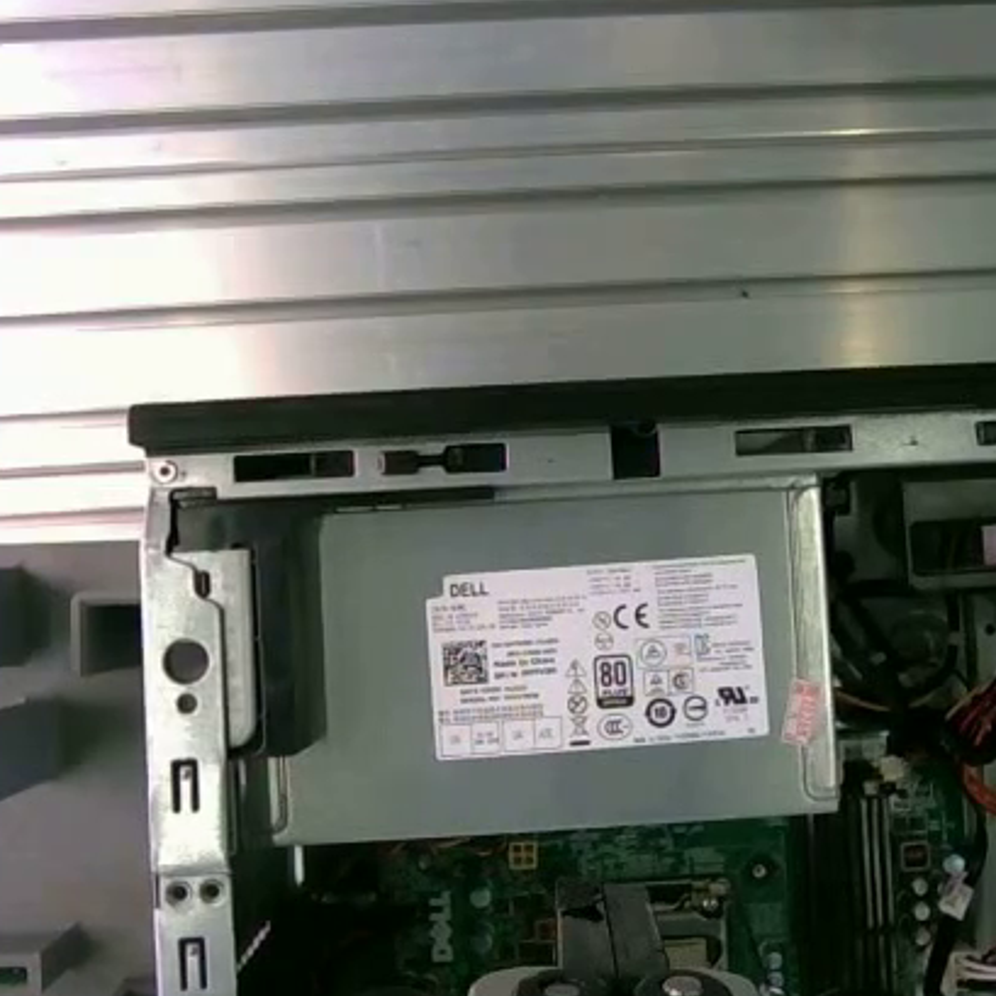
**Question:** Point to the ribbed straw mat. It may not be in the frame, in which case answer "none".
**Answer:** none

